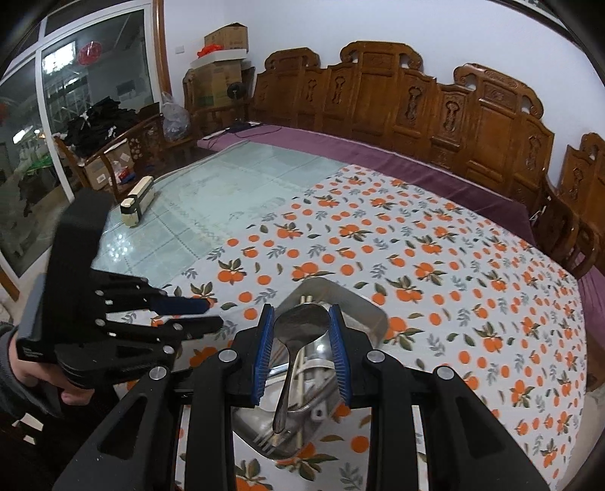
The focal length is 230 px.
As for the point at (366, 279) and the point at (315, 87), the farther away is the point at (315, 87).
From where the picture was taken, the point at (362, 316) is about 28.7 centimetres away.
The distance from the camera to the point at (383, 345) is 27.8 centimetres.
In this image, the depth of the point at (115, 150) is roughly 103.3 centimetres.
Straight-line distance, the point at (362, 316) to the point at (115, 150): 166.5 centimetres.
